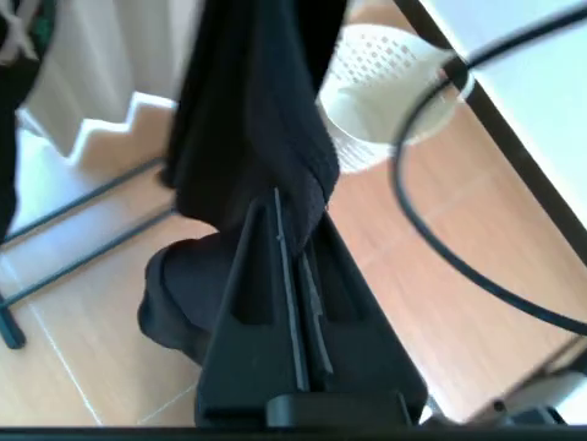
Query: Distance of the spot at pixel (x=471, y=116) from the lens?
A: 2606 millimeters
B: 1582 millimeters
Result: B: 1582 millimeters
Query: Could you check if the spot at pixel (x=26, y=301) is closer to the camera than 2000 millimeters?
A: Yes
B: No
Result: A: Yes
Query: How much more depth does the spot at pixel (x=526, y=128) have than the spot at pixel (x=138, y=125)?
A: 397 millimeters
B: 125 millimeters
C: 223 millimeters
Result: C: 223 millimeters
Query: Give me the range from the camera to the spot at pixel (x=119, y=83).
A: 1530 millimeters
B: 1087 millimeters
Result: B: 1087 millimeters
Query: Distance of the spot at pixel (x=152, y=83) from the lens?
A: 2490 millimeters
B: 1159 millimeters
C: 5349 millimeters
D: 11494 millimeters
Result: B: 1159 millimeters
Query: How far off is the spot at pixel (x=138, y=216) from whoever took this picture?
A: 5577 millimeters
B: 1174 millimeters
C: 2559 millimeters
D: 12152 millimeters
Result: B: 1174 millimeters
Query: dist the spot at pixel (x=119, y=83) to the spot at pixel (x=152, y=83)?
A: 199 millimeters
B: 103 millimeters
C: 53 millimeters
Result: B: 103 millimeters
